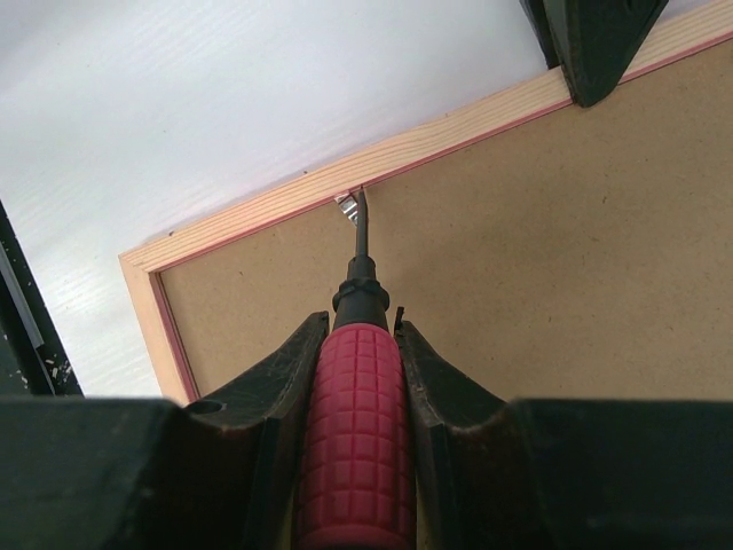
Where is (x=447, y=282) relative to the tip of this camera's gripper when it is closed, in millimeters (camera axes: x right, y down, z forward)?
(38, -14, 50)

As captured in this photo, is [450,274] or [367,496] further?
[450,274]

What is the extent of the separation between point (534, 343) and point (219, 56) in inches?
8.25

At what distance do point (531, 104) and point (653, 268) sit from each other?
0.083 meters

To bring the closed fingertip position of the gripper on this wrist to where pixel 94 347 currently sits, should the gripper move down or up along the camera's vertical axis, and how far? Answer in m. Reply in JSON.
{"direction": "down", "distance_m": 0.024}

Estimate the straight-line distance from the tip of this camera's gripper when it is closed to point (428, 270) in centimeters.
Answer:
6.3

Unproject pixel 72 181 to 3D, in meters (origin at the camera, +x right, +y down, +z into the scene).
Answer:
(-0.169, -0.053, 0.254)

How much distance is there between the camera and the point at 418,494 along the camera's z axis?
0.082 m

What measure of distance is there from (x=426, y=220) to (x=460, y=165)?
0.092ft

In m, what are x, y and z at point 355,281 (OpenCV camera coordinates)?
(-0.004, 0.002, 0.137)

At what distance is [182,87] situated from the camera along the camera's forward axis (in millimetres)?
236

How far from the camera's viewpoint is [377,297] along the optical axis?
0.135 m

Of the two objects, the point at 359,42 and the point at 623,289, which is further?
the point at 359,42

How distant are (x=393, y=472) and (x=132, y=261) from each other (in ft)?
0.637

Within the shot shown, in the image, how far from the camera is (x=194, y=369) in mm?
229

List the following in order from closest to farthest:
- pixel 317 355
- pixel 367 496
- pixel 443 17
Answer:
pixel 367 496, pixel 317 355, pixel 443 17

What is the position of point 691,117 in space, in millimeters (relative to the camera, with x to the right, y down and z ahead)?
(128, -62, 176)

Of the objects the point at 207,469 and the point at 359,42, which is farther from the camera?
the point at 359,42

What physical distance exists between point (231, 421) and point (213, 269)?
16.9cm

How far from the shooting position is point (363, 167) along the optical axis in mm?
199

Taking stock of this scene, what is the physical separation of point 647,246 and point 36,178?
0.322 m

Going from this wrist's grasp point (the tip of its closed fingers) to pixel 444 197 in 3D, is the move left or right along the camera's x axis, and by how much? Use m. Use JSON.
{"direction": "right", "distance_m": 0.037}

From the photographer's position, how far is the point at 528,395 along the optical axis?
193mm

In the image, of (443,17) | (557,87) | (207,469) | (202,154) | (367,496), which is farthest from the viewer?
(202,154)

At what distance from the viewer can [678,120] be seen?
177 millimetres

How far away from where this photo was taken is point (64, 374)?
0.878 ft

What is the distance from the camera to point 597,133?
184 mm
